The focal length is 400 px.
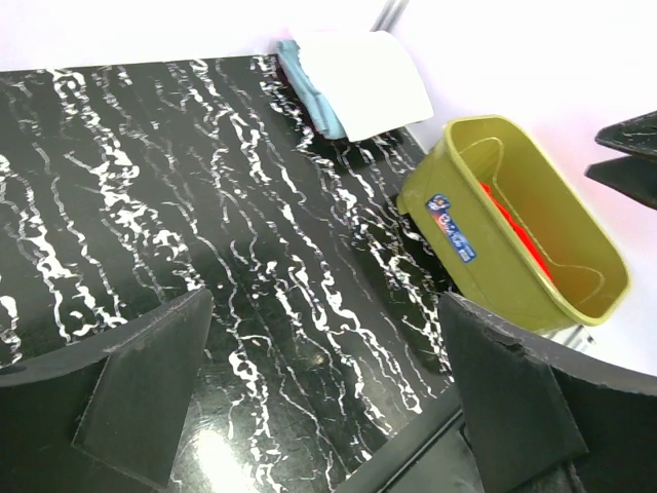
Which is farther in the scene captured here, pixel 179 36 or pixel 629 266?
pixel 629 266

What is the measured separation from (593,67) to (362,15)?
468 mm

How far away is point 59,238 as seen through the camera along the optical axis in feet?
1.570

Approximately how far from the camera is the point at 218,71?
724 millimetres

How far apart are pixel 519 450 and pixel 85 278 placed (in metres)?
0.505

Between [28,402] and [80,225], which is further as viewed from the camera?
[80,225]

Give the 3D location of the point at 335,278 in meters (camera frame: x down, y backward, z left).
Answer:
(0.044, -0.616, -0.008)

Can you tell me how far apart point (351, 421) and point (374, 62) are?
2.079ft

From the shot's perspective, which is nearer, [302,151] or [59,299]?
[59,299]

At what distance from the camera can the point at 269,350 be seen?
520 mm

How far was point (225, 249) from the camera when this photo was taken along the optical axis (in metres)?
0.563

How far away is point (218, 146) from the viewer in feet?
2.109

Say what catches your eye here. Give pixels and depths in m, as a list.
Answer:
- pale blue t-shirt (309, 86): 0.727 m

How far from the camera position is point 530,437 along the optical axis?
0.085 m

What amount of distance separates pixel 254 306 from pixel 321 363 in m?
0.119

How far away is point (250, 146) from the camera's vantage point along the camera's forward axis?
2.204ft

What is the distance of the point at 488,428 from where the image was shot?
0.107 meters

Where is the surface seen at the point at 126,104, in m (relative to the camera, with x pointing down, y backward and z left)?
(-0.224, -0.609, 0.312)
